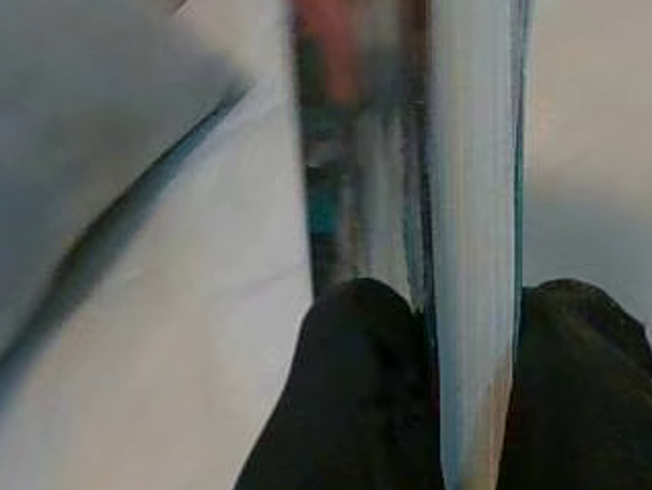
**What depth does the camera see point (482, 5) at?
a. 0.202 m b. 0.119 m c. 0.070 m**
c

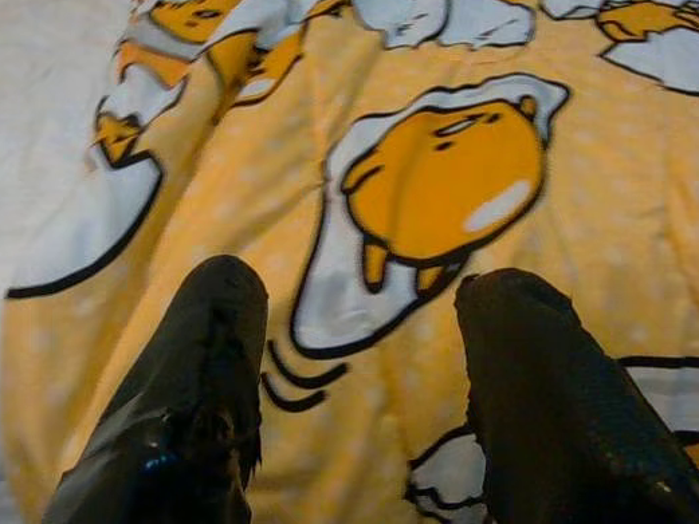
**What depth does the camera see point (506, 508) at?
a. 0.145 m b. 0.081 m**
b

